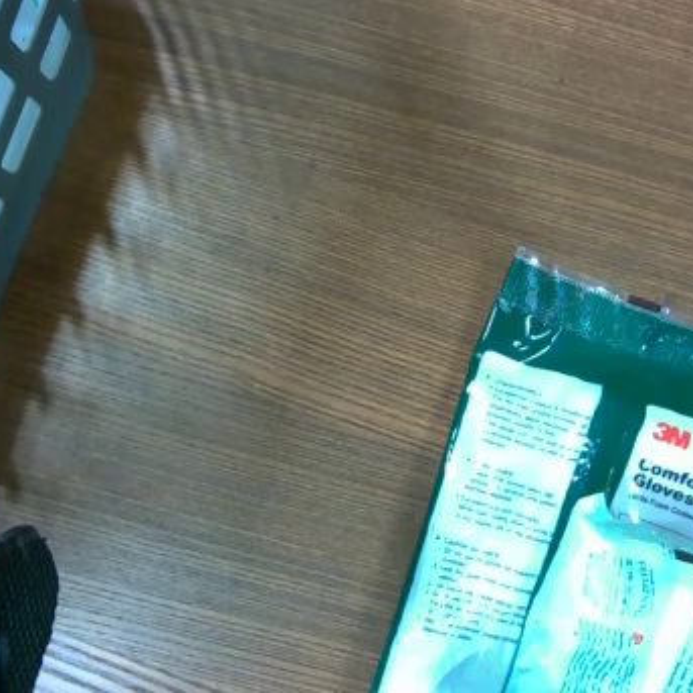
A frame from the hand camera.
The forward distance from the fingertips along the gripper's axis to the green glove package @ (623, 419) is 6.2 inches.
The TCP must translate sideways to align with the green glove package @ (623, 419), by 3.7 inches to the right.
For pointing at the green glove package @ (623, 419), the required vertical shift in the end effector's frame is down.
